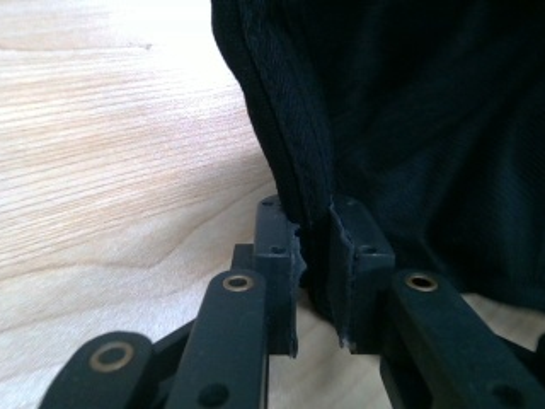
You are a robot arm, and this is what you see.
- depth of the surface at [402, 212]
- Somewhere near 0.122 metres.
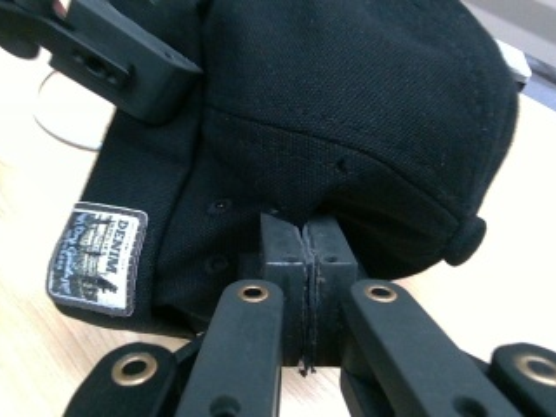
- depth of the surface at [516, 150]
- Somewhere near 0.368 metres.
